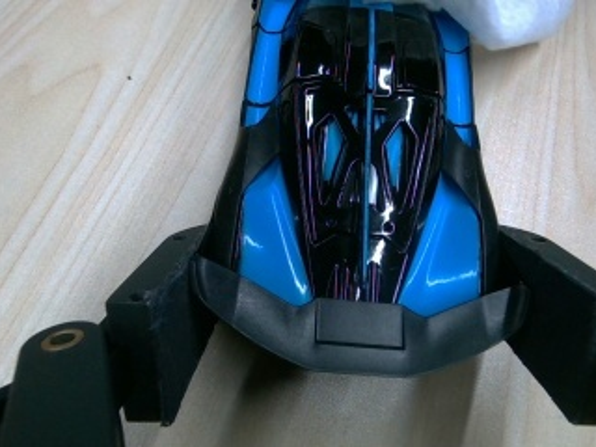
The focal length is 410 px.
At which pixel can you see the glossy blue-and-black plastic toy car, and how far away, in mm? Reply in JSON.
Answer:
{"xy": [360, 176], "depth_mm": 80}

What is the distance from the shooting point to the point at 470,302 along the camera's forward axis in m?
0.071

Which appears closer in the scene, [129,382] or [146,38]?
[129,382]

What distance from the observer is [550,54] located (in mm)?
143

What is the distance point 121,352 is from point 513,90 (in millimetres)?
142

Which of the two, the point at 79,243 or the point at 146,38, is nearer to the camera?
the point at 79,243

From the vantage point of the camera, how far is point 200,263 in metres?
0.076

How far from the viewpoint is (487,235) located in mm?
79

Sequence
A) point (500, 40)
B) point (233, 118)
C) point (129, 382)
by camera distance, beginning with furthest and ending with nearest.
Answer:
1. point (233, 118)
2. point (500, 40)
3. point (129, 382)

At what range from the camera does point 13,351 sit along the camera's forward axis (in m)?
0.106

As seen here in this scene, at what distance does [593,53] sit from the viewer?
14.4 cm

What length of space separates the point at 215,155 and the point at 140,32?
57mm

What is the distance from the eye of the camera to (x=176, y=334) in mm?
71

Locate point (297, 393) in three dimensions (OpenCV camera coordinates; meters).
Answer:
(0.000, 0.043, 0.102)

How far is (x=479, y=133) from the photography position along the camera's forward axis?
0.131 meters

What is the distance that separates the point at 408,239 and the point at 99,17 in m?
0.138

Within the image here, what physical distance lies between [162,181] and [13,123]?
5.3 centimetres

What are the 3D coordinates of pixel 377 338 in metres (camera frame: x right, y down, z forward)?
(0.013, 0.019, 0.067)
